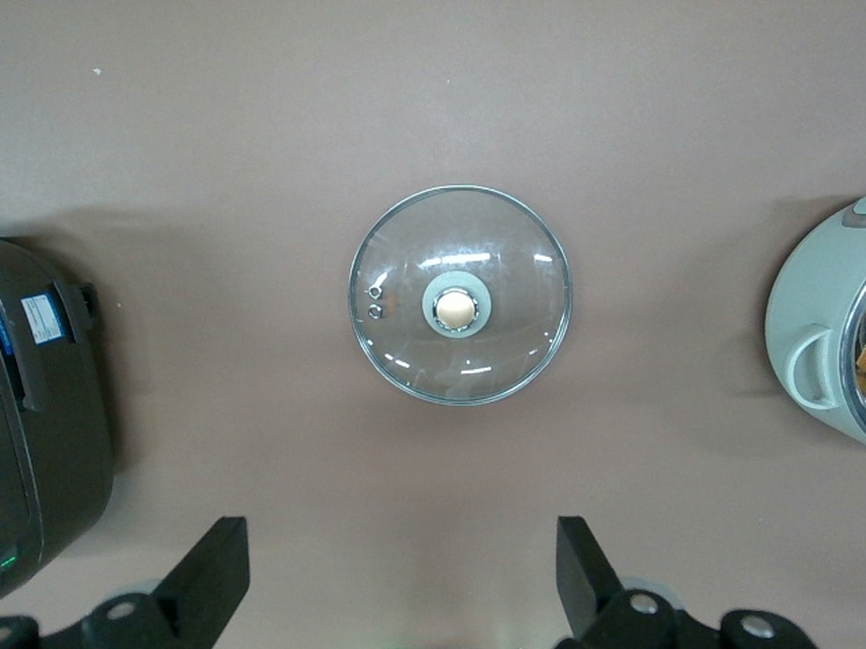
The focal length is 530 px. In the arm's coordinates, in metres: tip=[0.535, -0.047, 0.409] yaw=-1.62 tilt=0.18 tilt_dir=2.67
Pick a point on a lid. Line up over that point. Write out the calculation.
Lid: pixel (462, 280)
Where the gripper would land: (453, 299)
Gap right in the picture ≈ 0.008 m
Gap up in the picture ≈ 0.015 m
Picture right, in the arm's axes = (cos(yaw), sin(yaw)) = (cos(-1.62), sin(-1.62)) = (-0.049, -0.999)
Picture up, in the arm's axes = (-sin(yaw), cos(yaw)) = (0.999, -0.049)
Move = gap right × picture right + gap up × picture up = 0.008 × (-0.049, -0.999) + 0.015 × (0.999, -0.049) = (0.015, -0.009) m
Target = tip + move = (0.535, -0.047) + (0.015, -0.009) = (0.550, -0.056) m
Distance to move = √(0.015² + (-0.009)²) = 0.017 m
Lined up already (within 0.02 m)? 0.017 < 0.02, so yes
